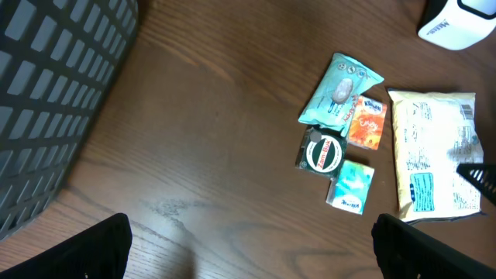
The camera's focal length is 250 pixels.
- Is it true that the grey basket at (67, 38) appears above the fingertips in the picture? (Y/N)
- Y
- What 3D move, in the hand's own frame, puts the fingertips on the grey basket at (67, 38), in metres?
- 0.152 m to the left; 0.057 m up; 0.153 m forward
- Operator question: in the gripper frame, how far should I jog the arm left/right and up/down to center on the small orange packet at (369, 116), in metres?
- 0.181 m to the right; 0.064 m down
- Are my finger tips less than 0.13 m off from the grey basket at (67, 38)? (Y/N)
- N
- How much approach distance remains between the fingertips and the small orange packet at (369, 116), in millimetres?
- 287 mm
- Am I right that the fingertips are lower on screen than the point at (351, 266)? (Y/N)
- N
